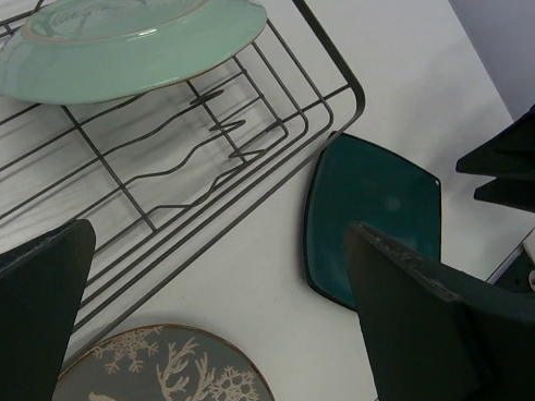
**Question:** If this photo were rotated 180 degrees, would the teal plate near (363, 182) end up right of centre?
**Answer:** no

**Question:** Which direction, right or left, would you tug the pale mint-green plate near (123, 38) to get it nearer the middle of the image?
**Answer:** right

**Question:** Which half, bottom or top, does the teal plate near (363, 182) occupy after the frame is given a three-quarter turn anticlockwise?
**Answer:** bottom

